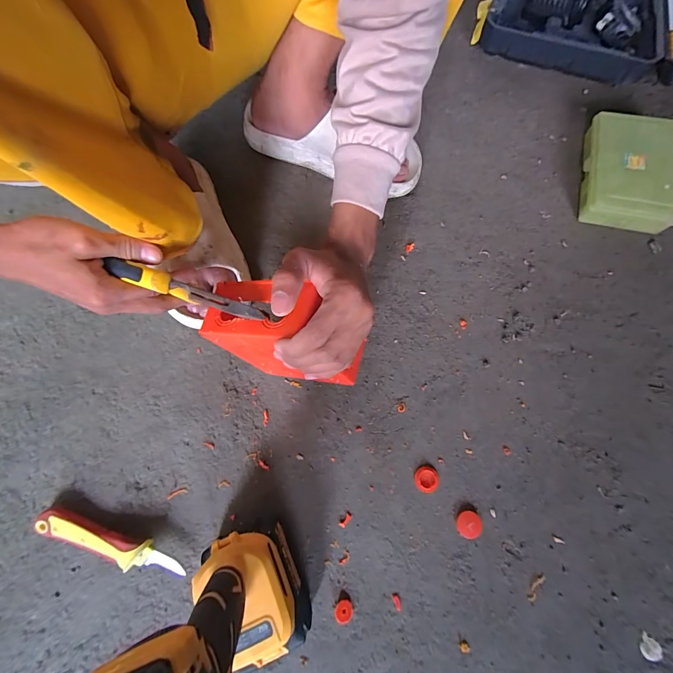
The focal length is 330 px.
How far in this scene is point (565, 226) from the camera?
0.492m

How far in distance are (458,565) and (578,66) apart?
0.741m

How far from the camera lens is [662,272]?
464 millimetres

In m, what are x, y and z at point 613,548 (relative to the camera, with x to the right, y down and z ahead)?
(0.298, 0.228, 0.359)

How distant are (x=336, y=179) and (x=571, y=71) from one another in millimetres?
529

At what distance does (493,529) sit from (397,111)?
17.26 inches

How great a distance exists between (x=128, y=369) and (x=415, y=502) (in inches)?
14.99

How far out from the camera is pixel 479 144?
527 millimetres

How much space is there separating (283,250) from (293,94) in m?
0.187

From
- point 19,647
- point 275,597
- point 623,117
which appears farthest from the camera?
point 623,117

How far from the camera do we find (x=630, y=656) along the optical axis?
0.329 meters

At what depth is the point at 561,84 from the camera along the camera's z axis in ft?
1.841

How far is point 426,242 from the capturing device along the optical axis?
476mm

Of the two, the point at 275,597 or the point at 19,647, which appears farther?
the point at 19,647

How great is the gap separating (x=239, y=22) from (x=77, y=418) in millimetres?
471

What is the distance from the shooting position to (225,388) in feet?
1.352

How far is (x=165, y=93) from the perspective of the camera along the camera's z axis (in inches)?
12.63

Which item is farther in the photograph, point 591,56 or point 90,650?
point 591,56

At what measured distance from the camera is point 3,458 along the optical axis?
39.0 centimetres

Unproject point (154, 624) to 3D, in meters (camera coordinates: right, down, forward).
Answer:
(-0.191, 0.301, 0.349)

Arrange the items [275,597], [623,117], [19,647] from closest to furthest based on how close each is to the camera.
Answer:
[275,597], [19,647], [623,117]

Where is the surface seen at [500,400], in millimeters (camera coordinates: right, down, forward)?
(203, 79, 412)

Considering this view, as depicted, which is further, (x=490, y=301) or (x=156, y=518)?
(x=490, y=301)
